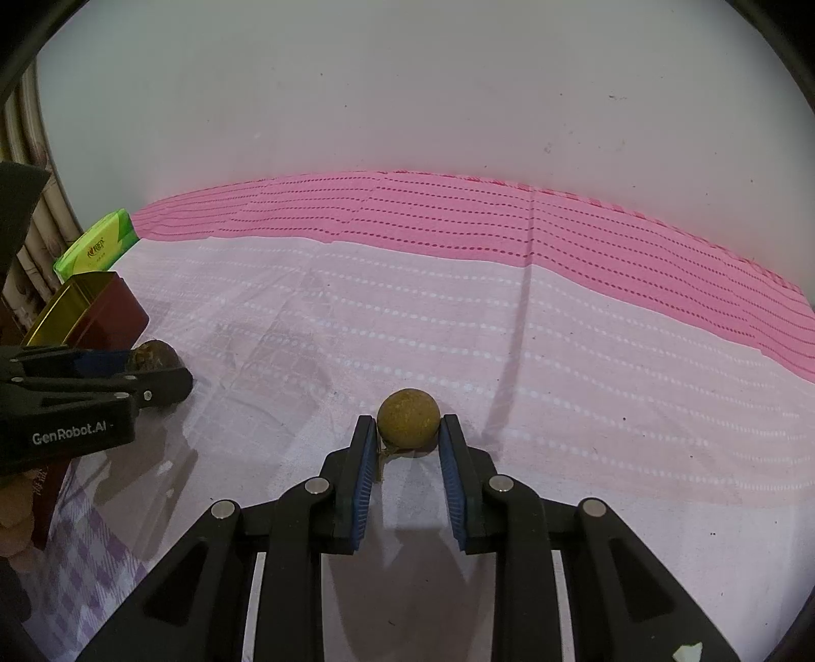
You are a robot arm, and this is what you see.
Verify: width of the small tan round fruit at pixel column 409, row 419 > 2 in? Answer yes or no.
No
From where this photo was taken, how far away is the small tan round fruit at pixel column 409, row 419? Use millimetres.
112 mm
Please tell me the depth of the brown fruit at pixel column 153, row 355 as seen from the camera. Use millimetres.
139 mm
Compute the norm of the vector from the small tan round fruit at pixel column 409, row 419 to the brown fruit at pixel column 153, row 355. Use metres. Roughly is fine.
0.15 m
